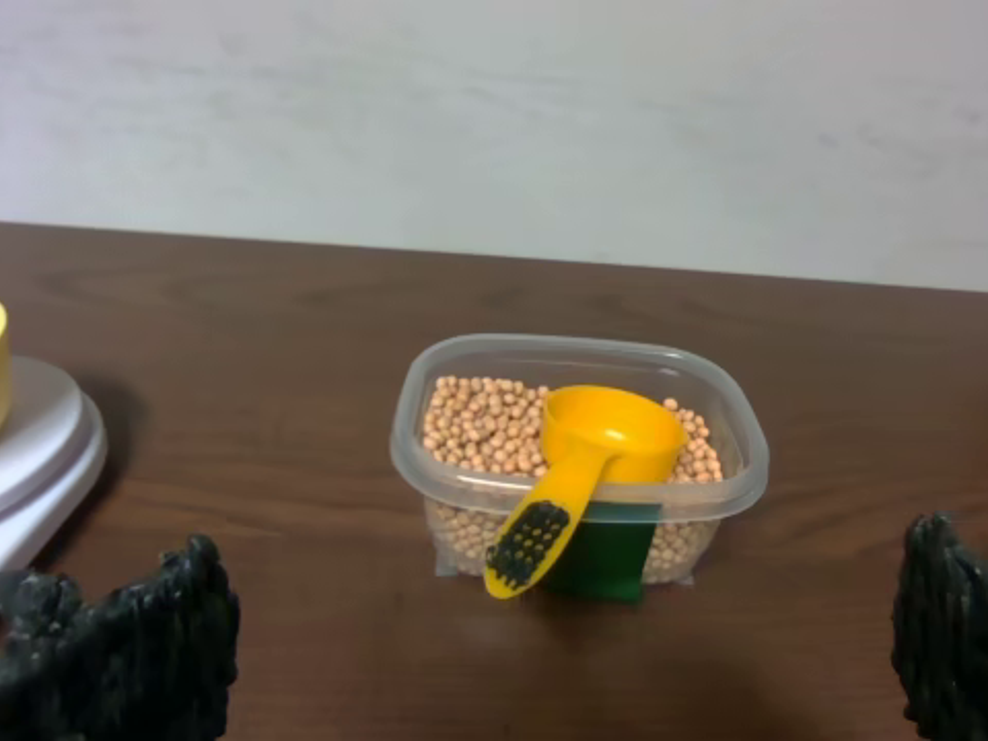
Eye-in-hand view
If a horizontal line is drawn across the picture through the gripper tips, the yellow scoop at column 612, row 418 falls above it.
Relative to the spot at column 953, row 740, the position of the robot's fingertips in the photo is higher.
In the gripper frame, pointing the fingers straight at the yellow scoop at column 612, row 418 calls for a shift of 0.03 metres to the right and 0.08 metres down.
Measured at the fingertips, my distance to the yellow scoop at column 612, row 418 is 0.23 metres.
